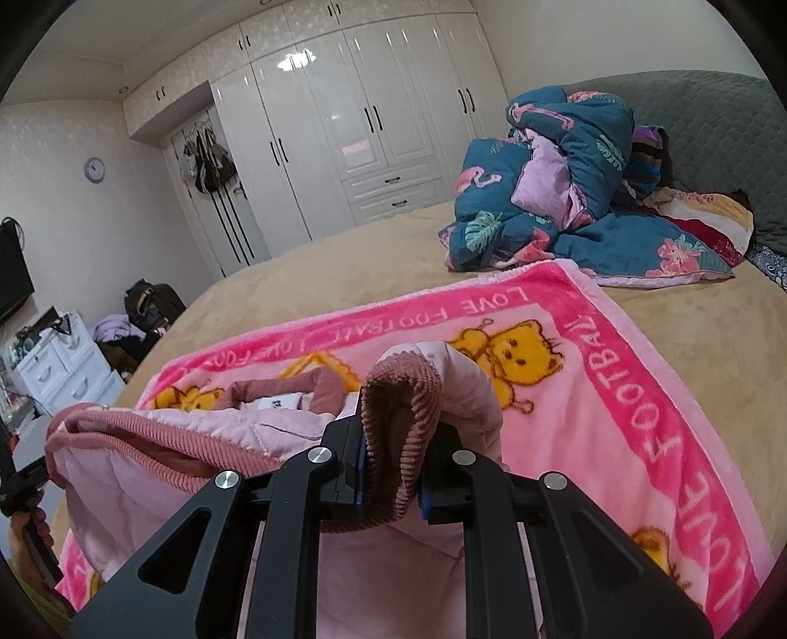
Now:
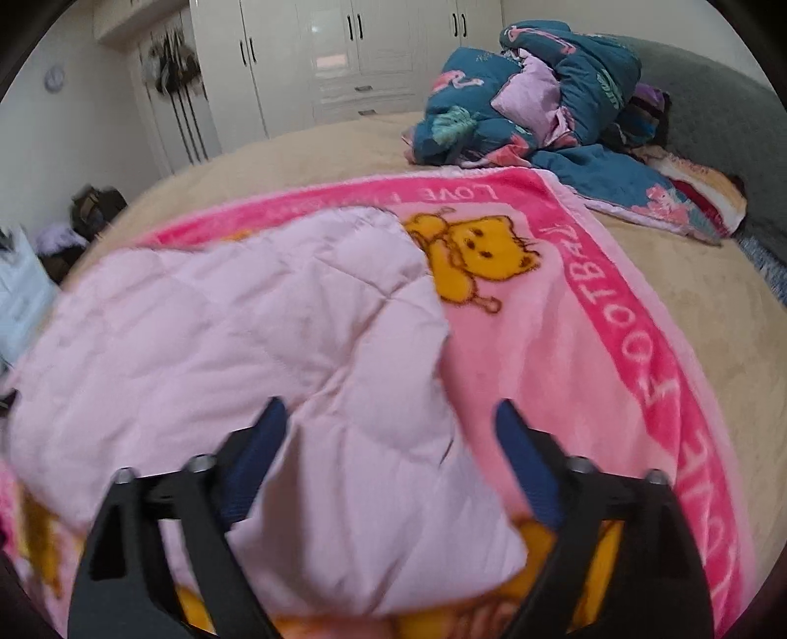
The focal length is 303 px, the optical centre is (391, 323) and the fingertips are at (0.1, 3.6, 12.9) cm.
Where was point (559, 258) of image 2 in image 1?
[580, 354]
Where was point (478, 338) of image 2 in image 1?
[517, 434]
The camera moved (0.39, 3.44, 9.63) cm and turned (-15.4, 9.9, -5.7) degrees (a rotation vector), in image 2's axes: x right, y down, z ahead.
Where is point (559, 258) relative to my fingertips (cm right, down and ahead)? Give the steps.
Match in image 1: (580, 354)
Lens distortion: too large to triangulate
Estimated depth: about 28.5 cm
Right of the camera: about 18.2 cm
Down from the camera: about -7.0 cm
Offset = (right, down, depth) - fingertips = (18.2, -7.0, 28.5) - (0.1, 3.6, 12.9) = (18.1, -10.6, 15.6) cm
If I closed now, would that point be between the fingertips? no
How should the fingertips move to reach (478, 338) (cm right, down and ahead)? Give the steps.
Match in image 1: (517, 434)
Lens distortion: too large to triangulate
Estimated depth: about 23.7 cm
Right of the camera: about 7.0 cm
Down from the camera: about 1.3 cm
Offset = (right, down, depth) - fingertips = (7.0, 1.3, 23.7) - (0.1, 3.6, 12.9) = (6.9, -2.3, 10.8) cm
If I closed now, would that point be between the fingertips? no
